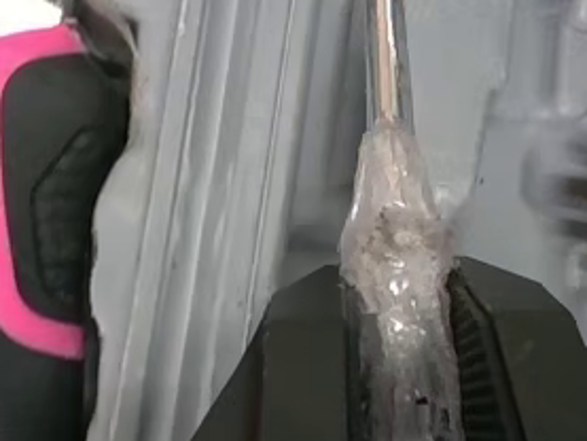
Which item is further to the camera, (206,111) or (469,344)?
(206,111)

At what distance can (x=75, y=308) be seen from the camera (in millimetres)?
109

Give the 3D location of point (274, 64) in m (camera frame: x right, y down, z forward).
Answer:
(-0.003, -0.021, 0.116)

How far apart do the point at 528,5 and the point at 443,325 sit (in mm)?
65

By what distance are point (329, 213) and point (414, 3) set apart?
1.30 inches

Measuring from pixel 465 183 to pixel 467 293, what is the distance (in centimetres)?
3.3

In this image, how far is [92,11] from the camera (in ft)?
0.389

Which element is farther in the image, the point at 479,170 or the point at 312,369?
the point at 479,170

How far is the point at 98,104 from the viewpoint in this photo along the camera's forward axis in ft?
0.366

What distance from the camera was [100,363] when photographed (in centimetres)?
10.9

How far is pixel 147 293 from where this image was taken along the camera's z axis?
10.9 cm

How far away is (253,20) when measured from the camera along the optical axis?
0.117m

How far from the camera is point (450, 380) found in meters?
0.089

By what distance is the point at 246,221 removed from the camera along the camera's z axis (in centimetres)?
11.2

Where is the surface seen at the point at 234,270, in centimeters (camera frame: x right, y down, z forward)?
(-0.8, 0.7, 11.1)

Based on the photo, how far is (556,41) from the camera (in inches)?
5.24

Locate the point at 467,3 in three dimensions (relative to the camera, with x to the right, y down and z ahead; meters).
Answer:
(0.026, -0.032, 0.123)

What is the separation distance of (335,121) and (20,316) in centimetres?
5.0

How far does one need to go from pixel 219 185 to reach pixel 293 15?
26 millimetres
